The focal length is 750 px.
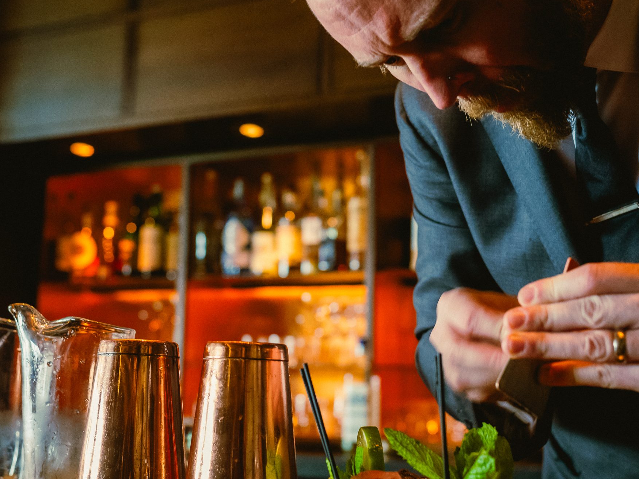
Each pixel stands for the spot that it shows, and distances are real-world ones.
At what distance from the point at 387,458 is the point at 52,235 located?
1.96m

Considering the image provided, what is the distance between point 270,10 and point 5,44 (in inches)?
52.3

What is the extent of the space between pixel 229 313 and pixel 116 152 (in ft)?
2.82

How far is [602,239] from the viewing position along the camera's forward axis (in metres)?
1.20

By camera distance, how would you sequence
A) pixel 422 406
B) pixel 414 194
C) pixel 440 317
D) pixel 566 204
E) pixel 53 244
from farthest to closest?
pixel 53 244 → pixel 422 406 → pixel 414 194 → pixel 566 204 → pixel 440 317

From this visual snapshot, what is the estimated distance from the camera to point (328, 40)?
261 centimetres

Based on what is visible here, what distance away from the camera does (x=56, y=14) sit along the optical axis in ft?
10.4

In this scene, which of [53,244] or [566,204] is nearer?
[566,204]

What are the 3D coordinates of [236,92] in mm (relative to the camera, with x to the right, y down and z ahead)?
(-305, -543, 2750)

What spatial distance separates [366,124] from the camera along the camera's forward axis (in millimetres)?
2747

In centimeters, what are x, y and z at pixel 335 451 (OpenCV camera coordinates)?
(6, 78, 275)

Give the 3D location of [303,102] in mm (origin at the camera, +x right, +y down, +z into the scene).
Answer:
(-57, -484, 2634)

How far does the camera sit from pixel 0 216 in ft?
11.0

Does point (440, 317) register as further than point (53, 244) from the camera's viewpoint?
No

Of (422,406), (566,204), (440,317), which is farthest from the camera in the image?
(422,406)

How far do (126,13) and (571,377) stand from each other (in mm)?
2640

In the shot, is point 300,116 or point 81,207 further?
point 81,207

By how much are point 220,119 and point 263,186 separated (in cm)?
40

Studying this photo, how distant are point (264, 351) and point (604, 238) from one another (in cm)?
69

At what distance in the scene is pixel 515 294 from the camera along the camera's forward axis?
1.36 meters

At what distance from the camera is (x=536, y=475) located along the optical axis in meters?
2.33

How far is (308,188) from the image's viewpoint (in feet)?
10.0

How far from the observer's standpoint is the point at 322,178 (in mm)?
3032
